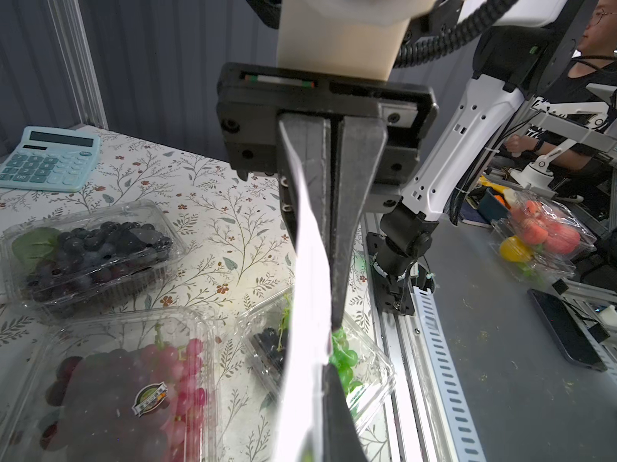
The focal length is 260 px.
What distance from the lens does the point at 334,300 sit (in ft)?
0.324

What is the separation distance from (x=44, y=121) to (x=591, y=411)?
3.878ft

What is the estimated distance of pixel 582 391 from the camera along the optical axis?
420mm

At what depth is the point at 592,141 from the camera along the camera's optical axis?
586 millimetres

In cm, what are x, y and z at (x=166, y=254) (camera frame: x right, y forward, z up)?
(-19.4, 36.5, -3.0)

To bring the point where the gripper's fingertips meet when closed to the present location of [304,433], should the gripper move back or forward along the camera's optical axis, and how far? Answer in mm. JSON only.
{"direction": "back", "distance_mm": 30}

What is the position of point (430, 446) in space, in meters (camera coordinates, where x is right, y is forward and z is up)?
(0.153, 0.317, -0.251)

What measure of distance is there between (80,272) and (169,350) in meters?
0.141

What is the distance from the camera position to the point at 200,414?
259mm

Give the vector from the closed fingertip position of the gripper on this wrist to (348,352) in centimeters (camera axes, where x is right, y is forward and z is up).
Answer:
(4.7, 23.8, -9.6)

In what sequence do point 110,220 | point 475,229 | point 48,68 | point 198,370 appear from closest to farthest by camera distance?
1. point 198,370
2. point 110,220
3. point 48,68
4. point 475,229

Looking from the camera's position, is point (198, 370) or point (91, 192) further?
point (91, 192)

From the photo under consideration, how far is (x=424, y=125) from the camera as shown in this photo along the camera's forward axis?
12.0 centimetres

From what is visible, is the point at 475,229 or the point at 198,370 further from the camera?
the point at 475,229

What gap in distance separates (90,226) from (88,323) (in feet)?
0.433

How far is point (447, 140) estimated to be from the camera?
36.5cm

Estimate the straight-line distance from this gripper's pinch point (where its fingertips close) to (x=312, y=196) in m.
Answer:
0.063

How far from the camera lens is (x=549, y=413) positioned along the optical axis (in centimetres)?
37.9

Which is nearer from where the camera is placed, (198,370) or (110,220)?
(198,370)

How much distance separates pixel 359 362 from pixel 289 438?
0.304 metres

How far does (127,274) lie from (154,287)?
0.186 ft

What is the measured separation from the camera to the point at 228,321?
378 millimetres

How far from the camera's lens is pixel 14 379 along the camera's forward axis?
0.278m

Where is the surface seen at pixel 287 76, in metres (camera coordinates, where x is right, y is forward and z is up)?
(-0.009, 0.112, 0.062)

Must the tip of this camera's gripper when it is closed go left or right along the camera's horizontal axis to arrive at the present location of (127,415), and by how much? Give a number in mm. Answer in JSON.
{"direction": "left", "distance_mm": 155}

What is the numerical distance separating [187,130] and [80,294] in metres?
0.536

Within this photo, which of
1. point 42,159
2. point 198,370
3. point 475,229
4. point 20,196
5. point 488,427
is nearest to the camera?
point 198,370
